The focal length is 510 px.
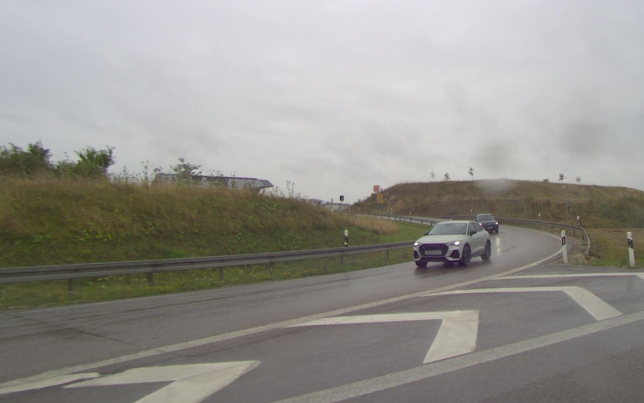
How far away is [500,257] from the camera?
18678mm

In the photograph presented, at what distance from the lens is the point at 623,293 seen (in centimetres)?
907

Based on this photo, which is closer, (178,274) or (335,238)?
(178,274)

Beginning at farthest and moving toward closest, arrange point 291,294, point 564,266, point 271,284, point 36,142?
point 36,142 > point 564,266 > point 271,284 > point 291,294

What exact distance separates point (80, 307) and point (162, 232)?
9264 millimetres

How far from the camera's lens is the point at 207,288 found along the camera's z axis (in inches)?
507

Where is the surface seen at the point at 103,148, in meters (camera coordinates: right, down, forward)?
(-12.26, -2.87, 30.66)

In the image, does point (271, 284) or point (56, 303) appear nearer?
point (56, 303)

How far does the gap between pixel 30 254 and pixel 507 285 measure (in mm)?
12991

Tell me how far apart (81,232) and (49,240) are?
43.0 inches

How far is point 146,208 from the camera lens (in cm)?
1991

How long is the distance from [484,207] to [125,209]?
54.5 meters

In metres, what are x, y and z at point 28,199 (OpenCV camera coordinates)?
(-9.17, -0.03, 17.26)

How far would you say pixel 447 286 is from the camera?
10666mm

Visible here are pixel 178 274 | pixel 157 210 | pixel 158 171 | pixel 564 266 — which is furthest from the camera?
pixel 158 171

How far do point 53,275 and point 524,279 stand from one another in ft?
34.4

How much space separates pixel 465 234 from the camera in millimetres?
17352

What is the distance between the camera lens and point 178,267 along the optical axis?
46.3ft

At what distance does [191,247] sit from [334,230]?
1013 cm

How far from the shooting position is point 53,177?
2126 centimetres

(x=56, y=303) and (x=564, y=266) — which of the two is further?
(x=564, y=266)

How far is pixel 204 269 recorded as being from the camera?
17.9 meters

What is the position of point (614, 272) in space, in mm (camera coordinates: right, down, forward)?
(7511, 1749, 12400)
